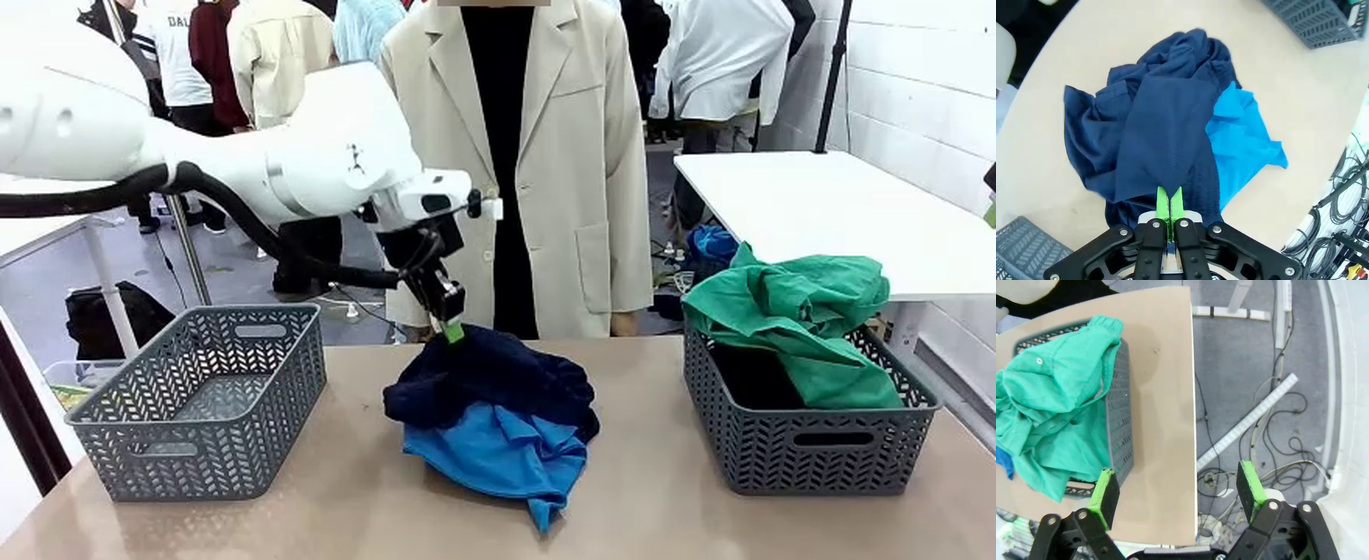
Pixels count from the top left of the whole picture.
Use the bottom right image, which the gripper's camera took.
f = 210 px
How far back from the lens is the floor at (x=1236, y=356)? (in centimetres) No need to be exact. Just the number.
124
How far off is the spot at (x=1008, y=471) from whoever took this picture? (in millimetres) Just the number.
471
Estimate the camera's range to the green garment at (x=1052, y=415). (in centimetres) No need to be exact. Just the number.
26
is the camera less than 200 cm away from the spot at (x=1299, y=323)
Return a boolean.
true
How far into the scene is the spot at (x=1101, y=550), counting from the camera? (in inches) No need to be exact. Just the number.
3
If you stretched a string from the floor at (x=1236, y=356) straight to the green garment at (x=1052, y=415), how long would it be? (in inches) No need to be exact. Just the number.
46
